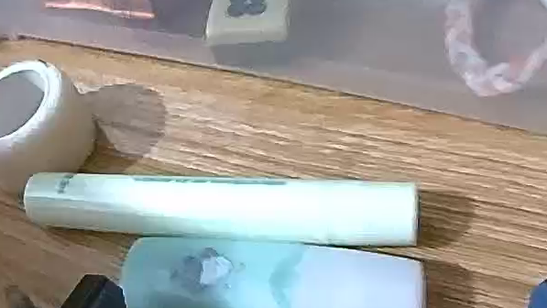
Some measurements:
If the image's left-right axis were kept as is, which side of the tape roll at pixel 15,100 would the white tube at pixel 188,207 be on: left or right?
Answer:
Right
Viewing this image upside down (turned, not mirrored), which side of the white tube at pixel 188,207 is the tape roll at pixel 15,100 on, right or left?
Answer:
Right
